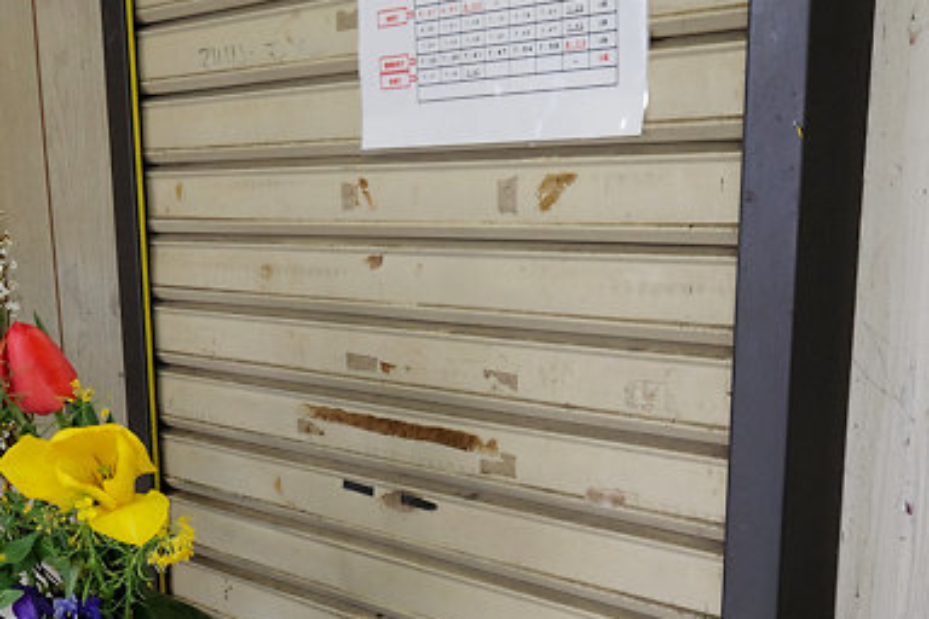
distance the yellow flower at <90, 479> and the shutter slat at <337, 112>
1.0 feet

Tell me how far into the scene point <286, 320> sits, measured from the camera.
5.6 feet

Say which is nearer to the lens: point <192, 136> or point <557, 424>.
point <557, 424>

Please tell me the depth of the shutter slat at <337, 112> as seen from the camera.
5.3 feet

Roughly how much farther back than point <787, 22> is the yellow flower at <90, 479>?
0.7 feet

